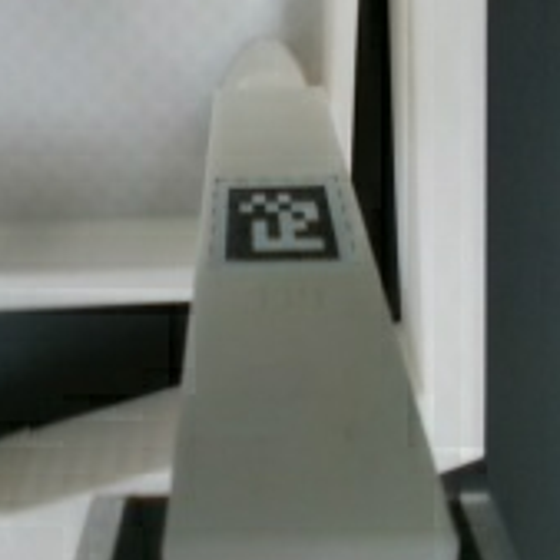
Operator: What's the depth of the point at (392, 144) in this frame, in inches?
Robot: 7.5 inches.
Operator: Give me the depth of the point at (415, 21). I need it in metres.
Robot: 0.151 metres.
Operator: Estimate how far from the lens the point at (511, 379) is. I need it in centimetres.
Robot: 21.9 centimetres.
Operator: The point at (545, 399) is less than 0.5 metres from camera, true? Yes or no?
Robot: Yes.
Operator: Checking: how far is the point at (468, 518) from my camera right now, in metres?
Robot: 0.092 metres.
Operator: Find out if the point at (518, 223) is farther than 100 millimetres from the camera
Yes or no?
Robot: Yes.
